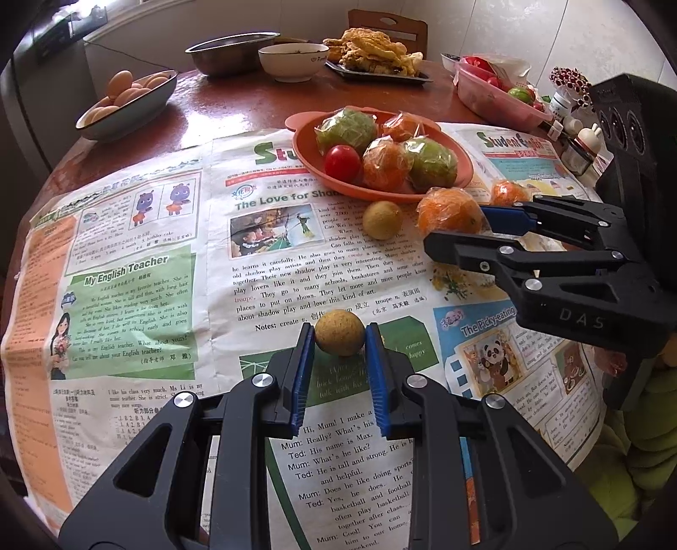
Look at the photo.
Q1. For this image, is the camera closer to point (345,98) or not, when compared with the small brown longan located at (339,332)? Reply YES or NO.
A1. NO

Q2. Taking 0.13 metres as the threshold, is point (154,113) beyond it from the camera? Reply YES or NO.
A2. YES

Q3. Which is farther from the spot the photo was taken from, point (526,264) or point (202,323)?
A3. point (202,323)

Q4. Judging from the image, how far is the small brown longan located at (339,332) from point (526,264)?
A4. around 0.088 metres

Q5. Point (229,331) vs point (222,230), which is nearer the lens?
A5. point (229,331)

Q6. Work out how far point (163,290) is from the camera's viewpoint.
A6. around 0.138 metres

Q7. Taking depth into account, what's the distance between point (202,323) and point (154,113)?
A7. around 0.342 metres

